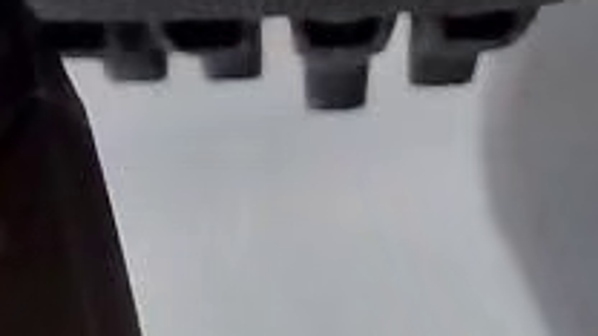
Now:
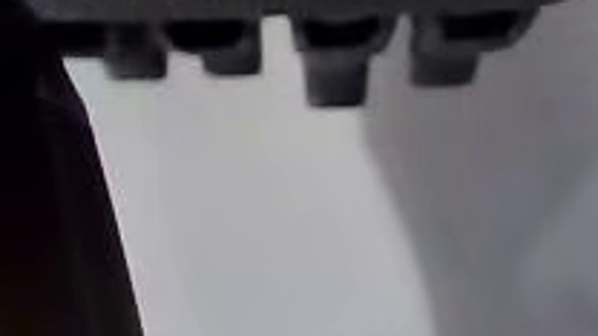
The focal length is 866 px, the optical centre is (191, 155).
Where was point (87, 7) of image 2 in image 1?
on the gripper
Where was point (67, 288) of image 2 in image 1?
on the gripper
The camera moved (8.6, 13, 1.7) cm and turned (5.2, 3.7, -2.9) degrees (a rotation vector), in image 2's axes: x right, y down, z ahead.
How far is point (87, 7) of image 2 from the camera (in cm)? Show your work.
Match in image 1: it moves with the camera, so can't triangulate
Depth: about 6.6 cm
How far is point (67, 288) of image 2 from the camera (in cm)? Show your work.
Match in image 1: it moves with the camera, so can't triangulate
Depth: about 7.1 cm
